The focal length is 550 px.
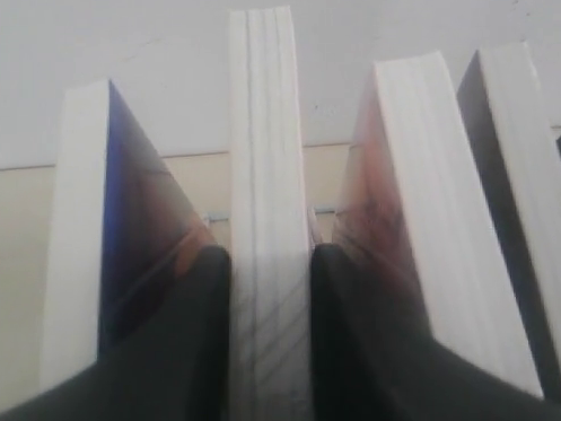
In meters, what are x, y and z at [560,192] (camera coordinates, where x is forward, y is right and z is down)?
(0.115, 0.057, -0.004)

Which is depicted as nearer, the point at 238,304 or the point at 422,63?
the point at 238,304

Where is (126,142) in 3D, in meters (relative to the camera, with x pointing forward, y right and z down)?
(0.140, -0.039, -0.017)

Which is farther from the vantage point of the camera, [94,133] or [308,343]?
[94,133]

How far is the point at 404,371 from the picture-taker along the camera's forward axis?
0.071 meters

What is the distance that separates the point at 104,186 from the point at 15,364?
257 millimetres

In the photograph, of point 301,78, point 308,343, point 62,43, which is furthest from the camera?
point 301,78

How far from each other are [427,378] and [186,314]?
0.122 feet

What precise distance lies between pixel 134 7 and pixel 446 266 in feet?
0.596

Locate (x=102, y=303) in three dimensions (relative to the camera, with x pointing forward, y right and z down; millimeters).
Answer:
(112, -35, 18)

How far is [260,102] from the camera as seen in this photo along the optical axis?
0.121 meters

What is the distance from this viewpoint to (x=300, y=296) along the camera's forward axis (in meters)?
0.097

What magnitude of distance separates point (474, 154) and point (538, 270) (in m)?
0.033

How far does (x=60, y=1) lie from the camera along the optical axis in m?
0.227

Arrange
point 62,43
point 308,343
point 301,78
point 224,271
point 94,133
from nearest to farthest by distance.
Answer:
1. point 308,343
2. point 224,271
3. point 94,133
4. point 62,43
5. point 301,78

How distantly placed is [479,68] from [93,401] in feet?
0.357

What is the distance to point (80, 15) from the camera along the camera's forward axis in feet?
0.772

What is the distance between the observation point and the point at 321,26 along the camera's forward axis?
9.85 inches

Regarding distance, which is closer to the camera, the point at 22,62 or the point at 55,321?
the point at 55,321

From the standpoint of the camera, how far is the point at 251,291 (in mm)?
98

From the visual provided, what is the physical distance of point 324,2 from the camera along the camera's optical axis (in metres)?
0.236

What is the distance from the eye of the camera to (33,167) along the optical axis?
1.238 feet

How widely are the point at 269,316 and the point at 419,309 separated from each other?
33 mm
